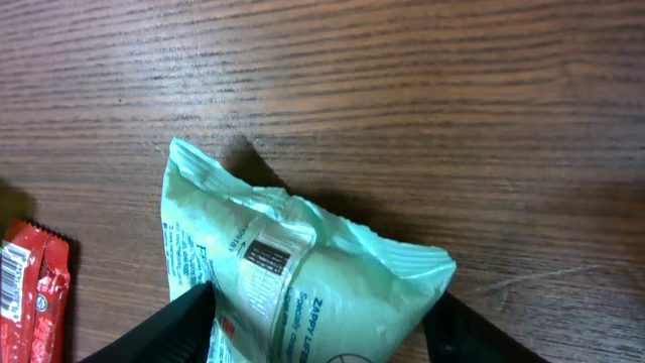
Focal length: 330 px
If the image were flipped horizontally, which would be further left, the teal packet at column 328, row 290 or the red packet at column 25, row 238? The teal packet.
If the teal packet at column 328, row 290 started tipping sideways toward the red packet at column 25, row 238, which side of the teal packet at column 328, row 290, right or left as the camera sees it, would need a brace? Left.
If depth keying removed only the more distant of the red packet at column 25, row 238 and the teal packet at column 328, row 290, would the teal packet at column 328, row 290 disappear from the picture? No.
